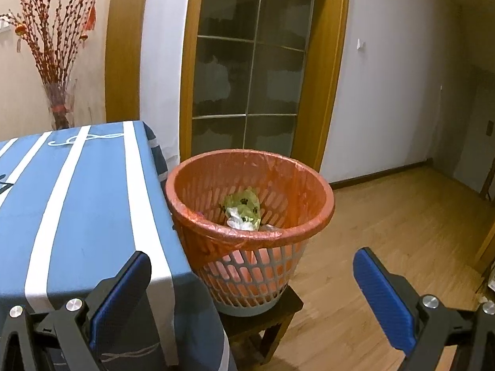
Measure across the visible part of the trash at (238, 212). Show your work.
Physical size ~ 7.7 cm
Edges: (226, 216), (259, 207)
Size in the image = sqrt((259 - 226)**2 + (216 - 207)**2) = 34 px
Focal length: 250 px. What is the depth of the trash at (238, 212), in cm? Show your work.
Depth = focal length * physical size / size in the image = 250 * 7.7 / 34 = 56.6 cm
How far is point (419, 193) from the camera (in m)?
2.224
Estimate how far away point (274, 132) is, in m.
1.805
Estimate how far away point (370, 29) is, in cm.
143.7
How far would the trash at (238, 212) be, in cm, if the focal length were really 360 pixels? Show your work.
Depth = focal length * physical size / size in the image = 360 * 7.7 / 34 = 81.5 cm
